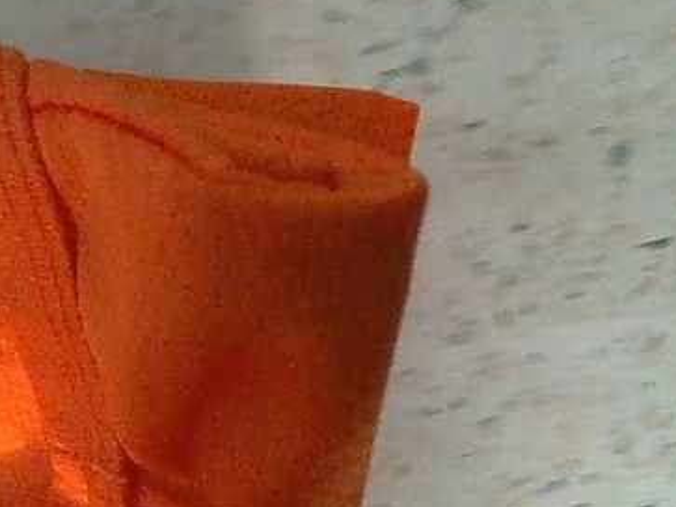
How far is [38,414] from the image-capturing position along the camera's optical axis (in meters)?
0.10

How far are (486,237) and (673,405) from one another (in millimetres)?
46

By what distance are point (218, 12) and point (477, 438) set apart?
8.3 centimetres

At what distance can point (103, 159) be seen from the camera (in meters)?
0.08

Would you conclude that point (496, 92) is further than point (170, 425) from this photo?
Yes

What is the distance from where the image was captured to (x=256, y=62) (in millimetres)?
117

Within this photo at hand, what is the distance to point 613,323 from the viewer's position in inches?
5.11

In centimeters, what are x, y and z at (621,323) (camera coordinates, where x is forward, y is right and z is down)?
(13.0, 4.8, 1.2)

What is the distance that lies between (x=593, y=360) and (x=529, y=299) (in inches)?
0.63

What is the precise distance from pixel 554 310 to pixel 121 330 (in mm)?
76

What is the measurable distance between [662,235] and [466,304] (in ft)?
0.12

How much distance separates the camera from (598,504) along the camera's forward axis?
13.2cm

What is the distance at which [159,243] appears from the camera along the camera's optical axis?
0.255 feet

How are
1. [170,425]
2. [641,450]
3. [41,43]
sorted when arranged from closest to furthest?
[170,425]
[41,43]
[641,450]

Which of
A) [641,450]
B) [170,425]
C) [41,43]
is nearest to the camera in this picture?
[170,425]

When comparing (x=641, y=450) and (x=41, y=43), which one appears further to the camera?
(x=641, y=450)

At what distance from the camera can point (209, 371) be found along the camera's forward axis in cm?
7.7

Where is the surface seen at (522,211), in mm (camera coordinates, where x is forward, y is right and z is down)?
(125, 30, -7)

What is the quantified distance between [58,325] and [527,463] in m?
0.08

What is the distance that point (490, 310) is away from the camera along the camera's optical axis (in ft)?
0.41

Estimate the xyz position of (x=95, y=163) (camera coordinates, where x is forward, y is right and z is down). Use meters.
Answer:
(0.083, -0.028, -0.011)

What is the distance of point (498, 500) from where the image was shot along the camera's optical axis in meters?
0.13
